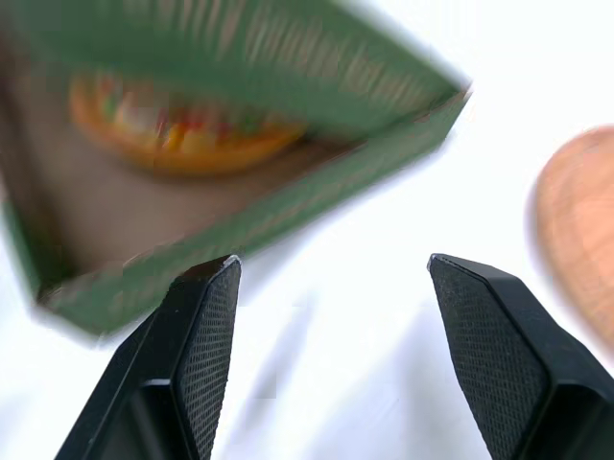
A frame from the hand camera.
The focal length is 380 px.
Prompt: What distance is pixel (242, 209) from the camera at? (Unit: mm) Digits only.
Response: 146

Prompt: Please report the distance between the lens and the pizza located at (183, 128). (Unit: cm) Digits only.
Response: 19.5

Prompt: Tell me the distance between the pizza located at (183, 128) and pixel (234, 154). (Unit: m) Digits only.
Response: 0.031

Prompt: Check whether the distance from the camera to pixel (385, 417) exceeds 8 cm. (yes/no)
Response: Yes.

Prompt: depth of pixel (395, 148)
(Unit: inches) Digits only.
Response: 7.3

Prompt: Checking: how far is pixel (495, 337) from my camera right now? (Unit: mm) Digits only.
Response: 70

